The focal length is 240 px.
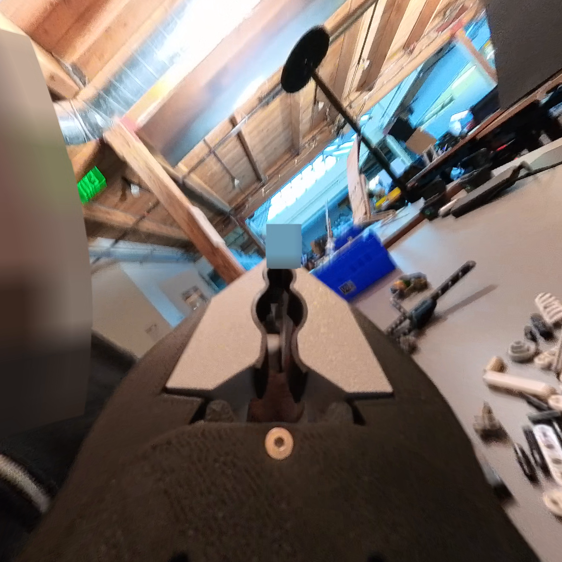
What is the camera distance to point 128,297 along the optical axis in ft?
13.425

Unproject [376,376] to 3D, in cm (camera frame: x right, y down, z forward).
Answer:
(2.7, 2.8, 6.8)

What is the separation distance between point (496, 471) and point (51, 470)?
324mm

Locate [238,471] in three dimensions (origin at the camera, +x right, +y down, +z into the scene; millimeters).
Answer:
(-8, 37, 46)

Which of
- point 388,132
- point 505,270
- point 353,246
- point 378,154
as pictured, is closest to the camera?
point 505,270

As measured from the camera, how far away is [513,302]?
0.232 m

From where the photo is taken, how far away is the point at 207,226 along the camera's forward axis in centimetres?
221.0

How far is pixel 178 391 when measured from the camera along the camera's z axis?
64mm

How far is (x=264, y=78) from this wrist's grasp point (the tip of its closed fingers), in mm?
2743

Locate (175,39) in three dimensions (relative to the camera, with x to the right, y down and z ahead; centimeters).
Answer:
(-76.1, -173.5, 169.5)

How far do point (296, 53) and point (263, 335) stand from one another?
2.036 metres

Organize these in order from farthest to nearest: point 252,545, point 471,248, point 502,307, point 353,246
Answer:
point 353,246 → point 471,248 → point 502,307 → point 252,545

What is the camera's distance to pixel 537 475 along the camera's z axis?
12.1 cm

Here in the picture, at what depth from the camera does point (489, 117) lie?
190.8cm

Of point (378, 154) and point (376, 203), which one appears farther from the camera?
point (376, 203)

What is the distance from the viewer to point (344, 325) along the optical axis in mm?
85

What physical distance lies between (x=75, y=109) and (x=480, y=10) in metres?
7.818

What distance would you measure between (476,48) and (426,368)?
25.901 ft

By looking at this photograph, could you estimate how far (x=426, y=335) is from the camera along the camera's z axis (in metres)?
0.284

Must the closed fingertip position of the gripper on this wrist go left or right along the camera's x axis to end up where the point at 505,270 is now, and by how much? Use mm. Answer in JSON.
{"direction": "right", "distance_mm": 269}

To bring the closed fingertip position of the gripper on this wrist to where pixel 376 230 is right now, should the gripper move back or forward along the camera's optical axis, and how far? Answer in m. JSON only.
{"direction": "forward", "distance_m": 1.218}

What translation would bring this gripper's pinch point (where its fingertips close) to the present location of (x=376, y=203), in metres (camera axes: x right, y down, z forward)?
(1.801, -1.434, 4.277)

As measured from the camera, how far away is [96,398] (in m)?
0.261

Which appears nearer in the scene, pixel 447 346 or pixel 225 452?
pixel 225 452

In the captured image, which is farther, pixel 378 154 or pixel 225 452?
pixel 378 154

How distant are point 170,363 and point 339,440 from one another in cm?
5.1

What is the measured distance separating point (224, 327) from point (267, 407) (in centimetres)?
15.6
